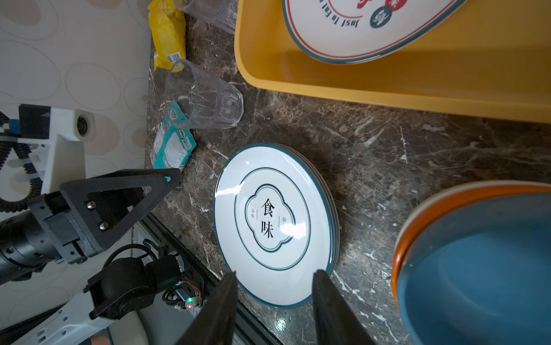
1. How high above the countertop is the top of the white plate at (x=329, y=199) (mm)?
~32 mm
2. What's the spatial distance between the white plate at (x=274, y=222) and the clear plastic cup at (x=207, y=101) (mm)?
~175 mm
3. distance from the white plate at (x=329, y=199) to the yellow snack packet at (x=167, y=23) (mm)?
~422 mm
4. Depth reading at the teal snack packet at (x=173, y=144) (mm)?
~405 mm
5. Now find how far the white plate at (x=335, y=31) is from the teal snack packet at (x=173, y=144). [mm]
~353 mm
